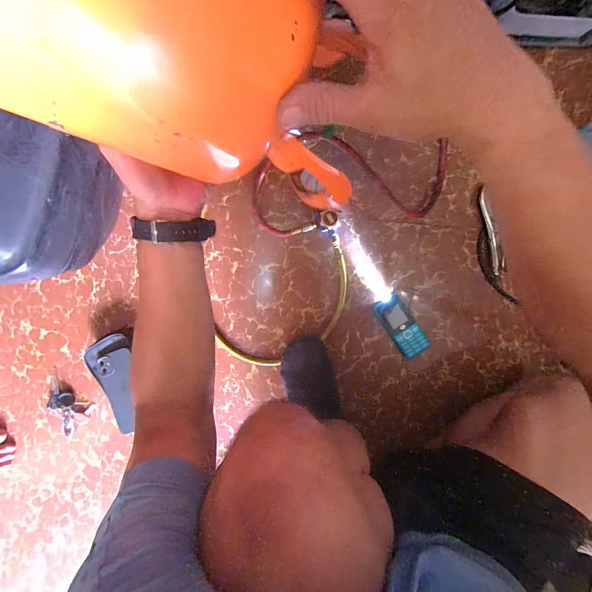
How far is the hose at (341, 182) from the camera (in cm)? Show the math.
Opposite edges: (253, 189), (447, 161)
Real span across the line of sight ≈ 35.4 cm
Span in the image = √((447 - 253)² + (189 - 161)²) = 196 px
Focal length ≈ 310 px
Distance from the camera = focal length × real span / span in the image = 310 × 35.4 / 196 = 56.0 cm
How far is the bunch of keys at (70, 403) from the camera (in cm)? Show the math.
Opposite edges: (50, 381), (89, 415)
Real span across the line of sight ≈ 10.4 cm
Span in the image = √((89 - 50)² + (415 - 381)²) = 52 px
Distance from the camera = focal length × real span / span in the image = 310 × 10.4 / 52 = 62.0 cm
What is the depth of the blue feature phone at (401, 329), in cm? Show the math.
Opposite edges: (379, 301), (415, 357)
Real span across the line of sight ≈ 13.0 cm
Span in the image = √((415 - 379)² + (357 - 301)²) = 67 px
Distance from the camera = focal length × real span / span in the image = 310 × 13.0 / 67 = 60.1 cm
